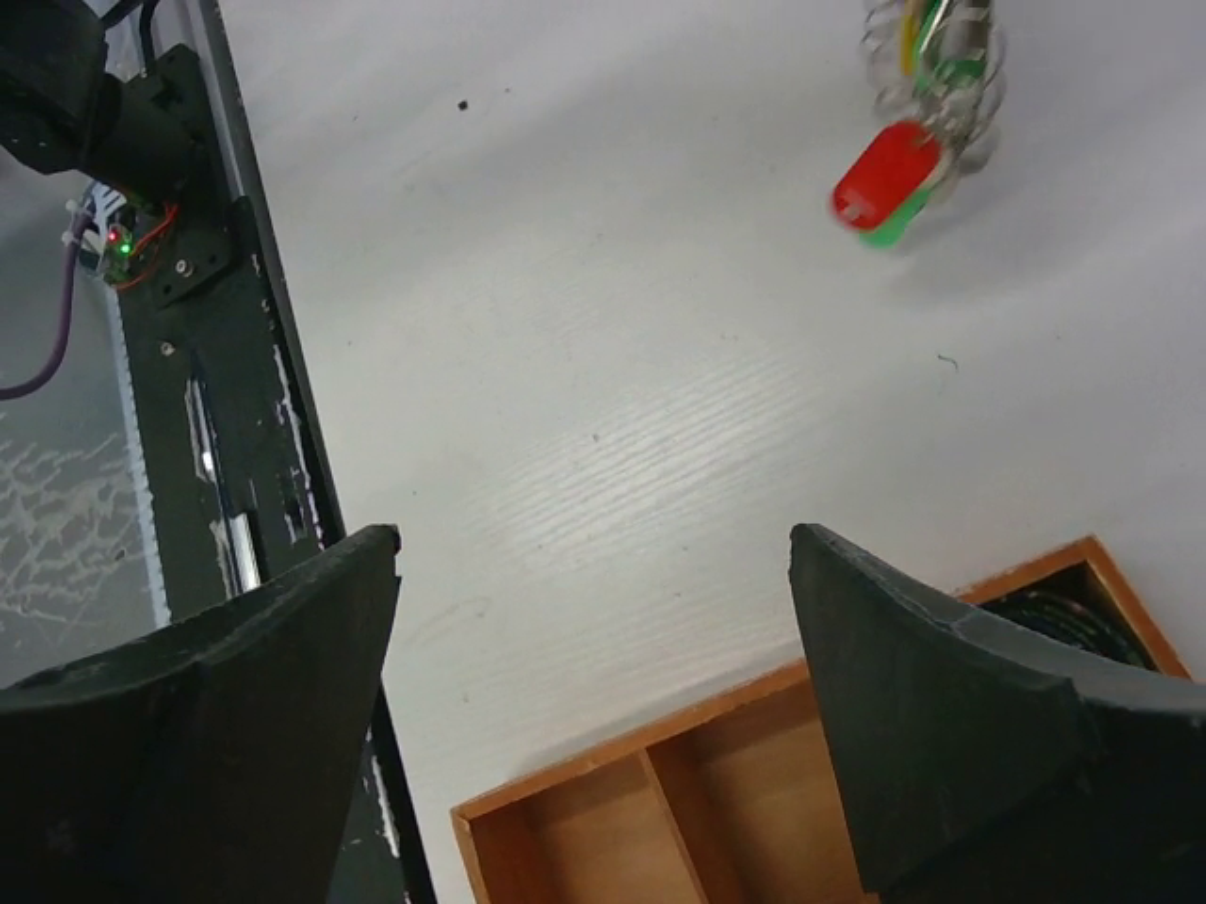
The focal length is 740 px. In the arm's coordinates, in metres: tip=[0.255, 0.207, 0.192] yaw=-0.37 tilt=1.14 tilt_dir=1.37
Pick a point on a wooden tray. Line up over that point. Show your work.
Wooden tray: at (709, 805)
Where the gripper would land: (743, 580)
Offset right in the picture ≈ -0.017 m
Offset up in the picture ≈ -0.090 m
Picture right, in the arm's axes = (cos(yaw), sin(yaw)) = (cos(-0.37), sin(-0.37)) = (0.932, -0.362)
Picture up, in the arm's axes = (-sin(yaw), cos(yaw)) = (0.362, 0.932)
Move = offset right * picture right + offset up * picture up = -0.017 * (0.932, -0.362) + (-0.090) * (0.362, 0.932) = (-0.048, -0.078) m
New position = tip + move = (0.255, 0.207) + (-0.048, -0.078) = (0.207, 0.129) m
Length of the move = sqrt((-0.048)^2 + (-0.078)^2) = 0.092 m
Lined up already (within 0.02 m)? 0.092 >= 0.02, so no
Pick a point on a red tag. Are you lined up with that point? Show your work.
Red tag: at (901, 159)
Where the gripper would land: (743, 580)
Offset right in the picture ≈ 0.072 m
Offset up in the picture ≈ 0.135 m
Picture right, in the arm's axes = (cos(yaw), sin(yaw)) = (cos(-0.37), sin(-0.37)) = (0.932, -0.362)
Picture up, in the arm's axes = (-sin(yaw), cos(yaw)) = (0.362, 0.932)
Move = offset right * picture right + offset up * picture up = 0.072 * (0.932, -0.362) + 0.135 * (0.362, 0.932) = (0.116, 0.100) m
New position = tip + move = (0.255, 0.207) + (0.116, 0.100) = (0.371, 0.307) m
Length of the move = sqrt(0.116^2 + 0.100^2) = 0.153 m
Lined up (within 0.02 m)? 0.153 >= 0.02, so no
